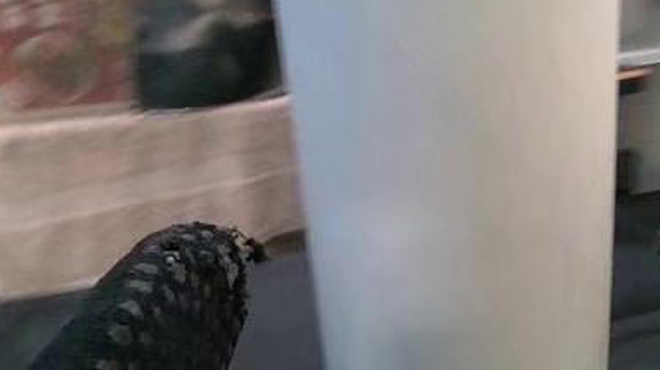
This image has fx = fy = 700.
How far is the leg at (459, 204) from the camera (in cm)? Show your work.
Actual size ≈ 3.4 cm
Opposite edges: (305, 204), (612, 204)
Size in pixels = 612 - 305 = 307 px
Depth = focal length * actual size / size in pixels = 700 * 3.4 / 307 = 7.8 cm
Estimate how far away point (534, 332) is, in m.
0.077
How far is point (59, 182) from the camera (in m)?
0.854
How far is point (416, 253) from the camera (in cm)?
7.4
